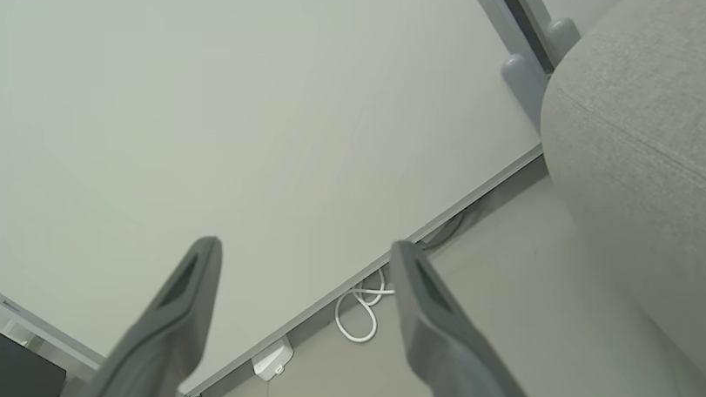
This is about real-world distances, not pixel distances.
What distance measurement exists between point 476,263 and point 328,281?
0.917ft

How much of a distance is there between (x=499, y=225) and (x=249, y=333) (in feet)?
1.795

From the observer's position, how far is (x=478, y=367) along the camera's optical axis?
0.070m

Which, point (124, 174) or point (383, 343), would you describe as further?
point (383, 343)

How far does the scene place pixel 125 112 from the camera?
631mm

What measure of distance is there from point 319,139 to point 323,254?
22.9 centimetres

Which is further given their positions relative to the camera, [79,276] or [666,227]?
[79,276]

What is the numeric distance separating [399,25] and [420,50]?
0.048 m

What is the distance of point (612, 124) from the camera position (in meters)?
0.319

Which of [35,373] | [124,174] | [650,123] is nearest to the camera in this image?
[650,123]

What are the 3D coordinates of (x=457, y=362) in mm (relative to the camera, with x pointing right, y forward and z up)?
(17, 71, -28)

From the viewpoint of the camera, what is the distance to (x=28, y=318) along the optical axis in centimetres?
77.6

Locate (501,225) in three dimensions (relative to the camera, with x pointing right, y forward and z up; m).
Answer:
(0.268, 0.799, -0.051)

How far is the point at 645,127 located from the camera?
289mm

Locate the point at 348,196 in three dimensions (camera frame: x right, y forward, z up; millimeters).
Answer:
(-9, 757, 3)

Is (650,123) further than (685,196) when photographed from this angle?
Yes

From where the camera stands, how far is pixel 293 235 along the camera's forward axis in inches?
30.57

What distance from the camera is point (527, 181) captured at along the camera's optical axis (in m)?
0.840

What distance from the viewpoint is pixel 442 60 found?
0.673 m

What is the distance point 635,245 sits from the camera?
12.51 inches

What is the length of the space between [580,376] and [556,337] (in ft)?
0.211

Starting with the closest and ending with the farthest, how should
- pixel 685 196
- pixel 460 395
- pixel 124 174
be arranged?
pixel 460 395
pixel 685 196
pixel 124 174

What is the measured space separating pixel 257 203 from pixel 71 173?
0.308 m
